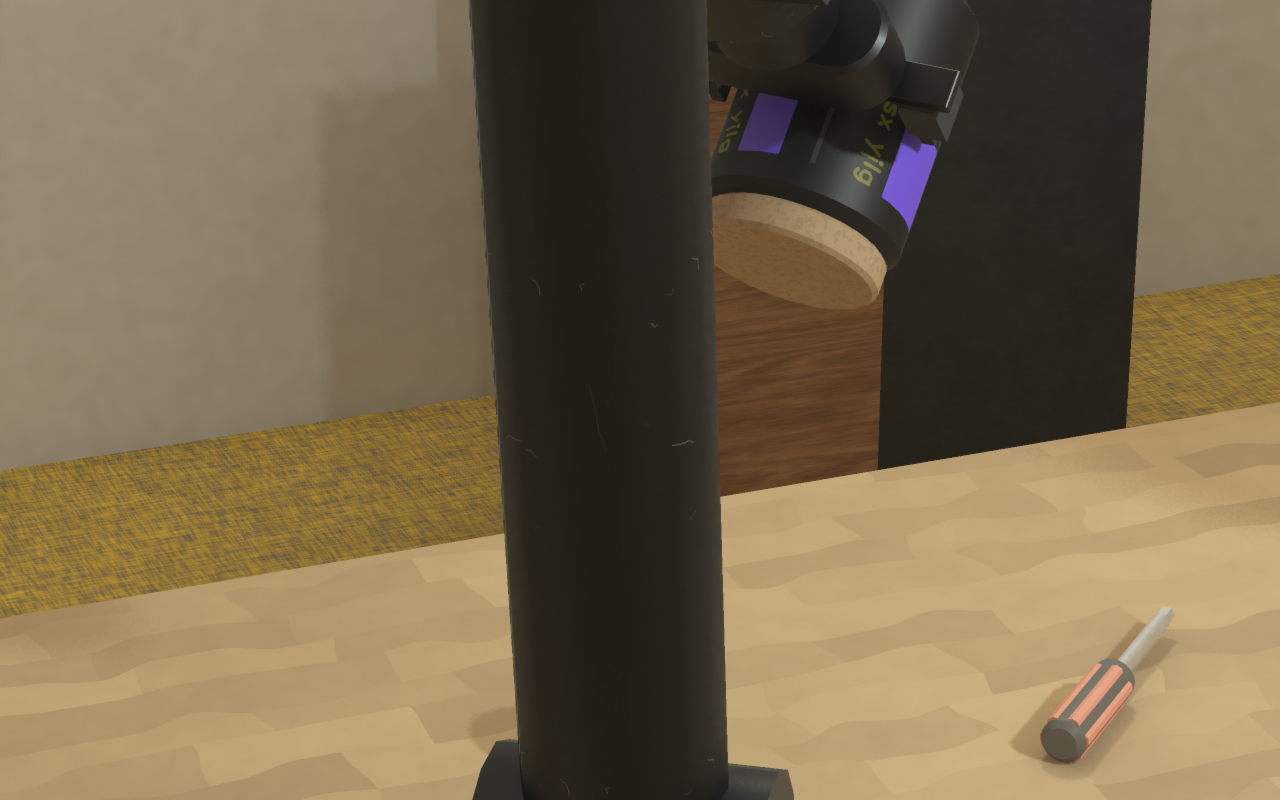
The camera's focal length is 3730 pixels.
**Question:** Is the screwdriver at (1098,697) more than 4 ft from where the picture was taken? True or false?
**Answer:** true

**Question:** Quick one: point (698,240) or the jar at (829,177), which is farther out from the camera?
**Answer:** jar at (829,177)

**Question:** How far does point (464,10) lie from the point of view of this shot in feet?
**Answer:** 14.2

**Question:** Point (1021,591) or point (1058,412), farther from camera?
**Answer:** point (1058,412)

